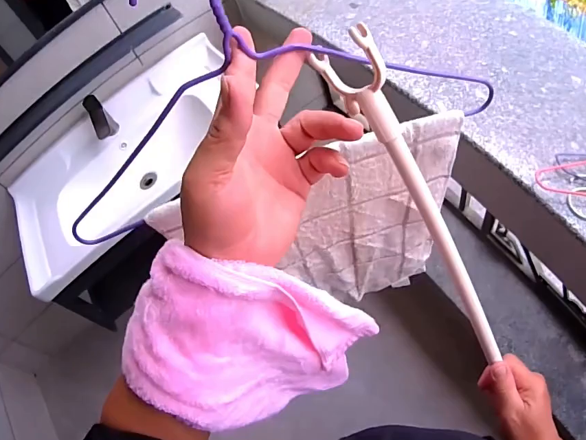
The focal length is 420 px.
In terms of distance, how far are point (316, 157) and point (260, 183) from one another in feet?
0.138

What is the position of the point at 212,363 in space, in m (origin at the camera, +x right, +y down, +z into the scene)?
(-0.060, 0.104, 0.294)

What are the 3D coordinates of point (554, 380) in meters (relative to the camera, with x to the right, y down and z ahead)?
(0.754, 0.452, 0.986)

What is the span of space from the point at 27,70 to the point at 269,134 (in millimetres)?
1053

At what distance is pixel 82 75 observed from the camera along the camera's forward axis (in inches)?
41.92

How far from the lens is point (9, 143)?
3.384ft

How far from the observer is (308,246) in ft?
1.702

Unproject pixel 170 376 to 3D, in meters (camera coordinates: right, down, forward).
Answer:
(-0.089, 0.111, 0.280)

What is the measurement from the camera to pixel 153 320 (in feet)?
0.929

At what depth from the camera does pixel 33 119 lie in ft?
3.402

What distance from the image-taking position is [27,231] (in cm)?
107.0

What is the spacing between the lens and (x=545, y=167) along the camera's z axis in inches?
22.19

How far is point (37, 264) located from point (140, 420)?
0.888 metres

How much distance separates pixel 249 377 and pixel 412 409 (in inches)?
52.47

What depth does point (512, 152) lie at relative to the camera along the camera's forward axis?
59.2cm

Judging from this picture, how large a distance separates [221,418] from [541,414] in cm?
33.6

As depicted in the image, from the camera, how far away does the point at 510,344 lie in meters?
1.087
